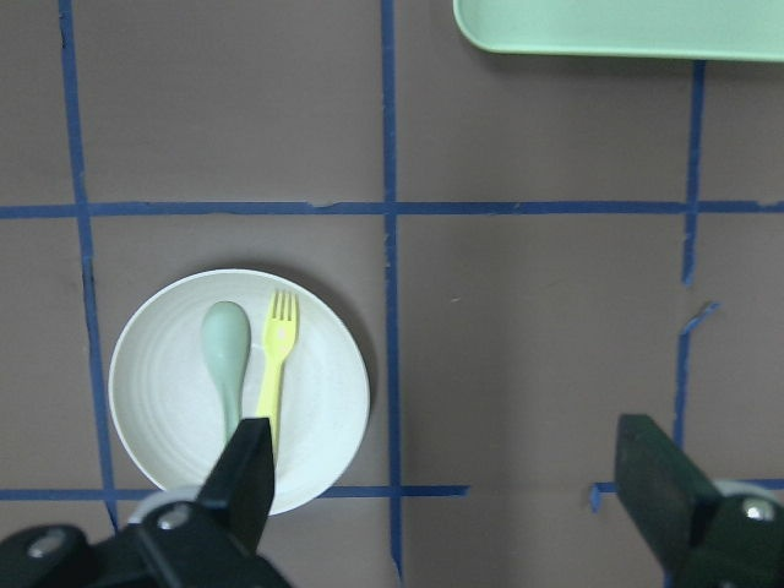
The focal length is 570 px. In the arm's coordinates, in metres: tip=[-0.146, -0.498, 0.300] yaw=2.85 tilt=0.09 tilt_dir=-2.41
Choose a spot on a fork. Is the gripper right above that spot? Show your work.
Fork: at (282, 324)
Going straight down, the gripper lands at: (407, 291)
Error right in the image ≈ -0.100 m
Error up in the image ≈ -0.023 m
Image right, in the arm's axes = (cos(yaw), sin(yaw)) = (cos(2.85), sin(2.85)) = (-0.958, 0.287)
Image up, in the arm's axes = (-sin(yaw), cos(yaw)) = (-0.287, -0.958)
Move = error right × image right + error up × image up = -0.100 × (-0.958, 0.287) + (-0.023) × (-0.287, -0.958) = (0.102, -0.007) m
New position = tip + move = (-0.146, -0.498) + (0.102, -0.007) = (-0.044, -0.505) m
Distance to move = √(0.102² + (-0.007)²) = 0.102 m
Lined up (within 0.02 m)? 0.102 ≥ 0.02, so no
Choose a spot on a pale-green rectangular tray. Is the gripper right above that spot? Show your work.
Pale-green rectangular tray: at (690, 30)
Going straight down, the gripper lands at: (407, 291)
Error right in the image ≈ 0.217 m
Error up in the image ≈ 0.197 m
Image right, in the arm's axes = (cos(yaw), sin(yaw)) = (cos(2.85), sin(2.85)) = (-0.958, 0.287)
Image up, in the arm's axes = (-sin(yaw), cos(yaw)) = (-0.287, -0.958)
Move = error right × image right + error up × image up = 0.217 × (-0.958, 0.287) + 0.197 × (-0.287, -0.958) = (-0.264, -0.126) m
New position = tip + move = (-0.146, -0.498) + (-0.264, -0.126) = (-0.410, -0.624) m
Distance to move = √((-0.264)² + (-0.126)²) = 0.293 m
Lined up (within 0.02 m)? 0.293 ≥ 0.02, so no
